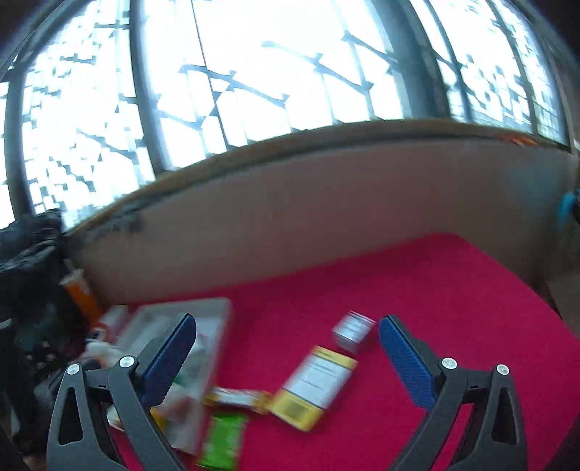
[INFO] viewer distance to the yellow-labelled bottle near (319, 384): 22.6 centimetres
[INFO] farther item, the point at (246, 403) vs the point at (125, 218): the point at (125, 218)
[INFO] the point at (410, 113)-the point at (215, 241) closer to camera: the point at (215, 241)
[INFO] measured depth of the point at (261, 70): 51.7 centimetres
